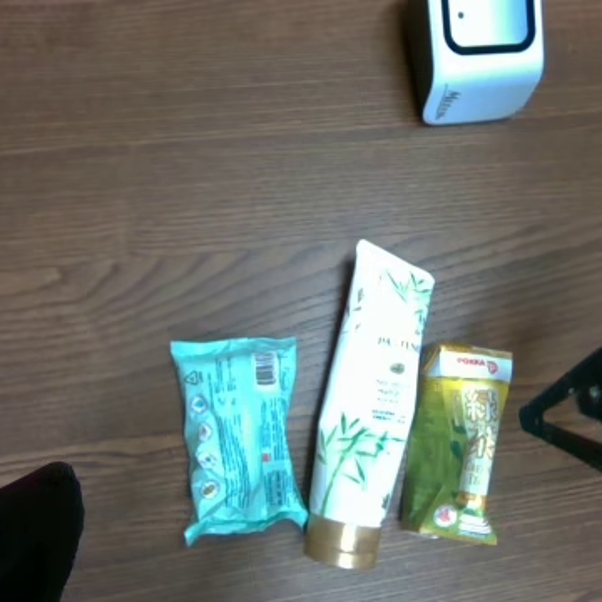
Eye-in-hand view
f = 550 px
[request] Can you tell whether the white tube at 372,392 is broader than 3 centimetres?
[reply] yep
[request] Estimate the physical length of the white tube at 372,392 from the picture. I need it in centimeters.
[reply] 20.8 centimetres
